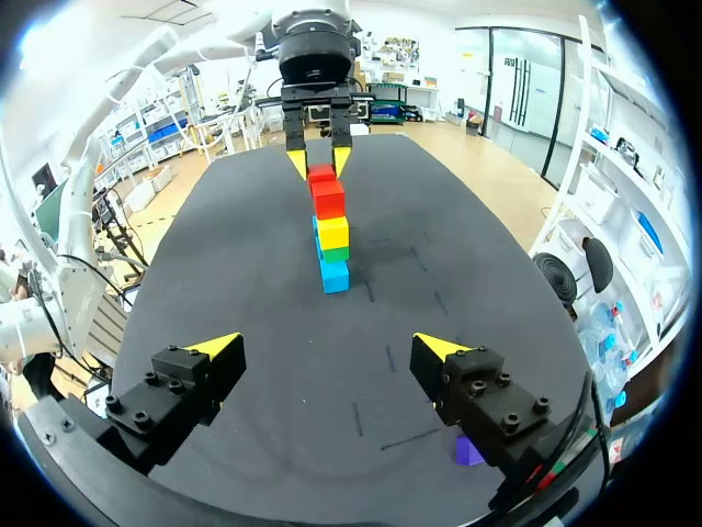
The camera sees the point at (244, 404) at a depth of 19cm.
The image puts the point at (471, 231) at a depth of 35cm.
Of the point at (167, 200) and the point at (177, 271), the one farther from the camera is the point at (167, 200).
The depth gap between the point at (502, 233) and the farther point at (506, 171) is 190cm.
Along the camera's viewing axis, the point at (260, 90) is 296cm out.
